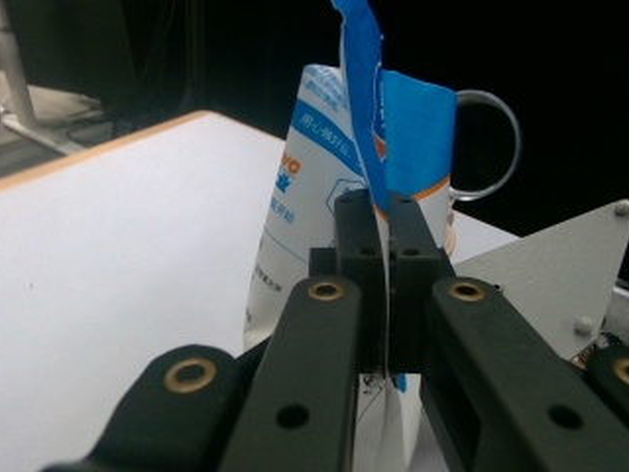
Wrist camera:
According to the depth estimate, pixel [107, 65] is 1.78 m from the camera.
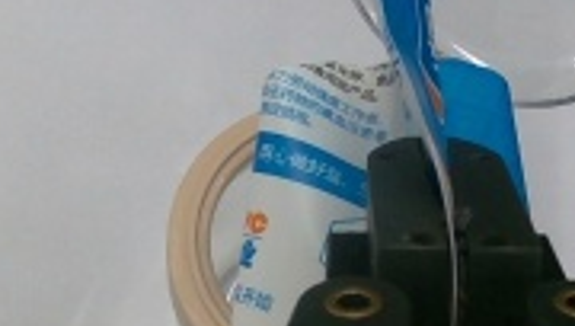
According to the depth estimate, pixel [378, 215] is 0.09 m from the camera.
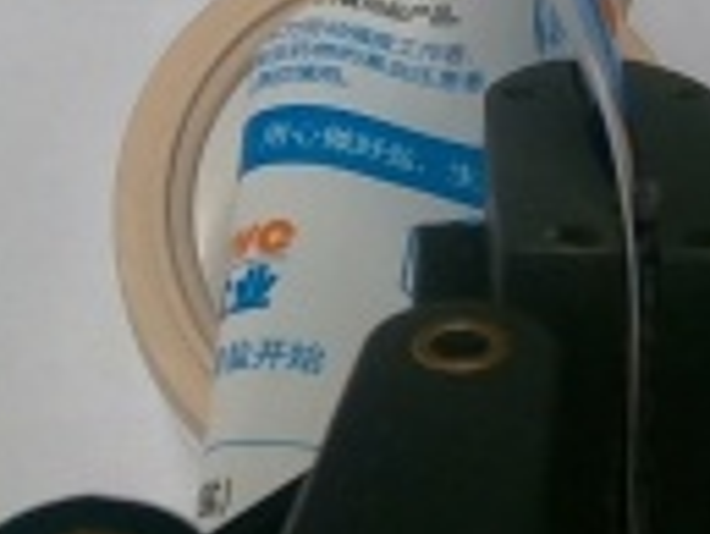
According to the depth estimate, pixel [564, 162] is 0.10 m from the camera.
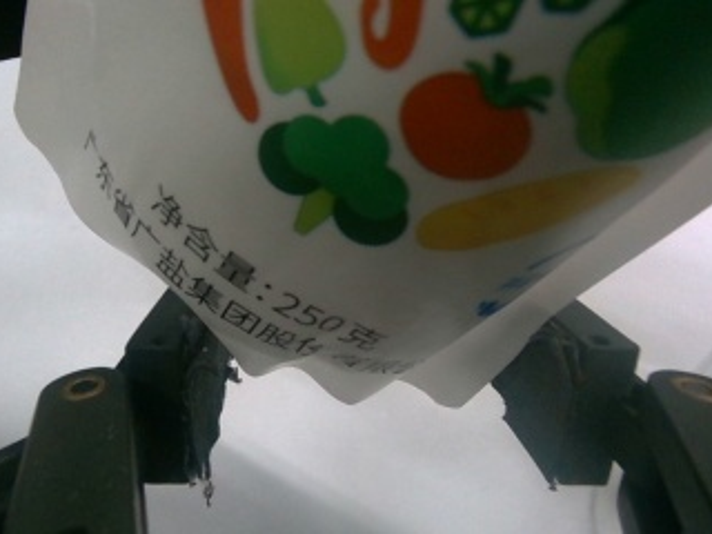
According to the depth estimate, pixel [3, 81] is 0.33 m from the camera.
